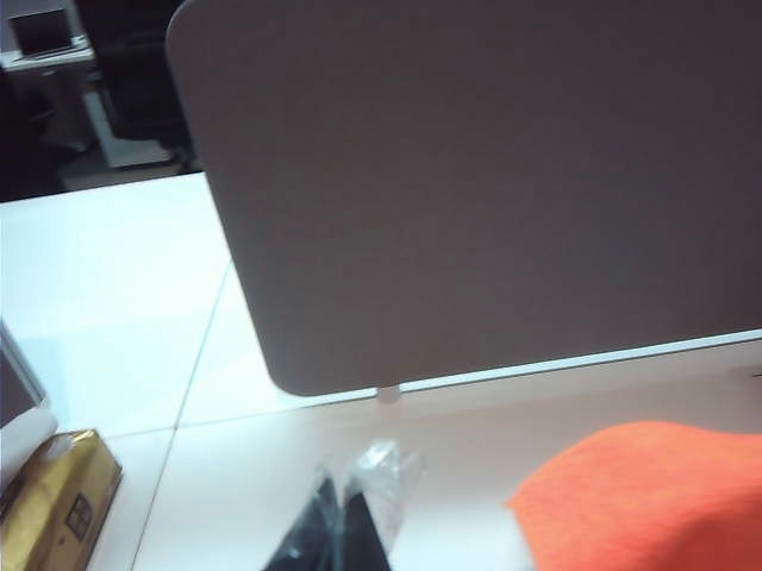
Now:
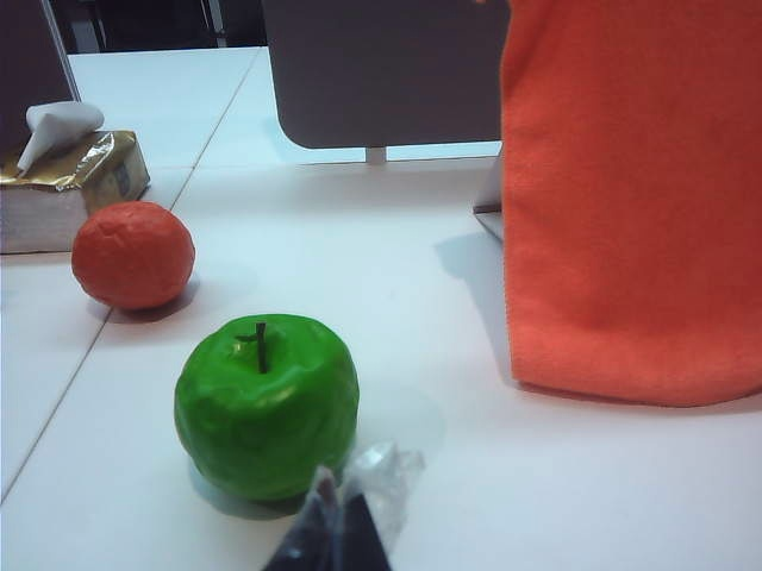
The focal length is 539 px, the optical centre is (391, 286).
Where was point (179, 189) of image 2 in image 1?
[157, 477]
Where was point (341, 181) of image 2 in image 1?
[349, 443]
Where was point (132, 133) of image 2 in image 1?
[92, 432]
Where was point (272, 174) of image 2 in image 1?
[266, 432]
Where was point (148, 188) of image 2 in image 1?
[121, 480]
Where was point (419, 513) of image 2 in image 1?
out of view
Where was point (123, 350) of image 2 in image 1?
out of view
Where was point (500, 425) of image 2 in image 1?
out of view
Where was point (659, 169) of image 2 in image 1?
out of view
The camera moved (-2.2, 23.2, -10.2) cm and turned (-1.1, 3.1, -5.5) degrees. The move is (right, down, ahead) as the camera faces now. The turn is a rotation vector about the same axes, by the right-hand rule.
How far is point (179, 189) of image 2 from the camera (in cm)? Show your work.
Same point in image 1: (157, 477)
Lens distortion: small
Corrected for the turn = (157, 477) rotated by (1.1, -3.1, 5.5) degrees = (106, 445)
Shift in y = 445 - 189 = 256 px
Pixels from centre = 445 - 286 = 159 px
Depth = (focal length * move down - pixels from centre * move ahead) / shift = (539 * 23.2 - 159 * (-10.2)) / 256 = (12504.8 - (-1621.8)) / 256 = 14126.6 / 256 = 55.2 cm
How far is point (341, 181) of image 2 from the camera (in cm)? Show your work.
Same point in image 1: (349, 443)
Lens distortion: small
Corrected for the turn = (349, 443) rotated by (1.1, -3.1, 5.5) degrees = (305, 427)
Shift in y = 427 - 181 = 246 px
Pixels from centre = 427 - 286 = 141 px
Depth = (focal length * move down - pixels from centre * move ahead) / shift = (539 * 23.2 - 141 * (-10.2)) / 246 = (12504.8 - (-1438.2)) / 246 = 13943 / 246 = 56.7 cm
